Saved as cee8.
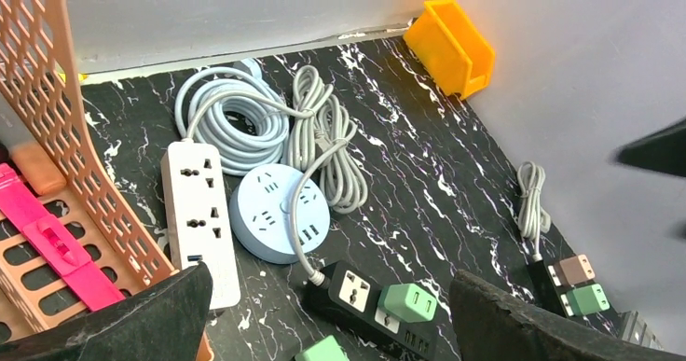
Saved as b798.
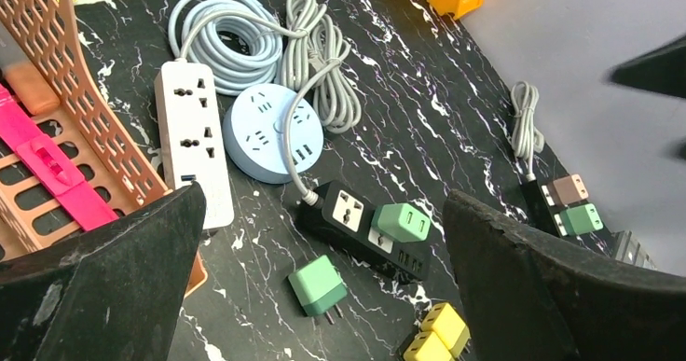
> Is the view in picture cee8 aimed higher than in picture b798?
yes
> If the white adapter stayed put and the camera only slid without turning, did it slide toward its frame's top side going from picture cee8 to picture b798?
no
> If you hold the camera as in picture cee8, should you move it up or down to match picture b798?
down
